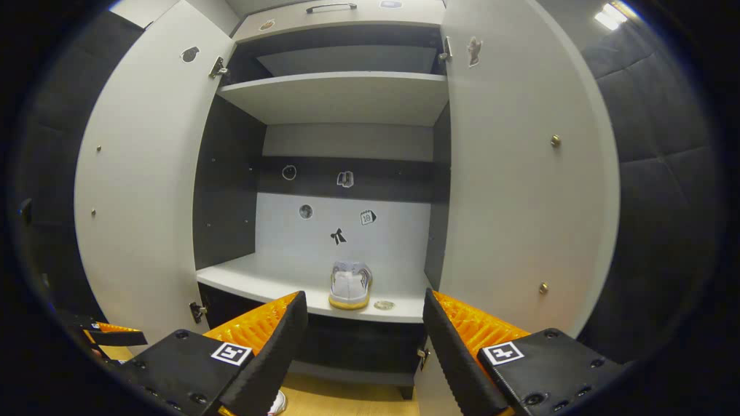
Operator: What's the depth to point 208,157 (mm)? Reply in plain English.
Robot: The camera is separated from point 208,157 by 388 millimetres.
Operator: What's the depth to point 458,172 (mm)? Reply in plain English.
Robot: The camera is separated from point 458,172 by 295 millimetres.
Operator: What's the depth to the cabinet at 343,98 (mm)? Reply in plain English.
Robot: The camera is separated from the cabinet at 343,98 by 434 millimetres.
